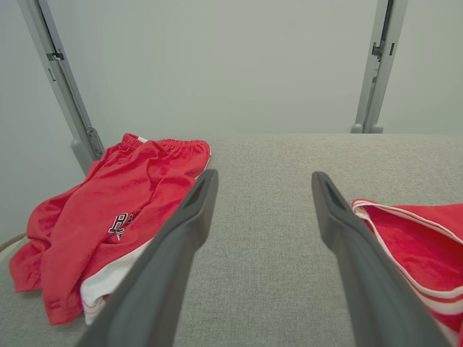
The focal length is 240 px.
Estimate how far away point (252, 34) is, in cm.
69.6
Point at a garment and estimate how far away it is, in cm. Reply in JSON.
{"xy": [95, 222], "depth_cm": 22.8}
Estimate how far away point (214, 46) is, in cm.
71.8
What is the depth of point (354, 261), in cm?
7.0
